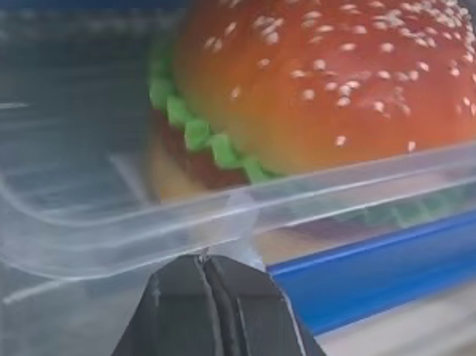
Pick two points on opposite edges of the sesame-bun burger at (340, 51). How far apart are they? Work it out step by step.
Physical size ≈ 9.5 cm
Edge pixels: (150, 89), (472, 26)
Apparent size = √((472 - 150)² + (89 - 26)²) = 328 px
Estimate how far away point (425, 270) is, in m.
0.154
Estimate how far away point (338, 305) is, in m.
0.136
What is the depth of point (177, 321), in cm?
7.4
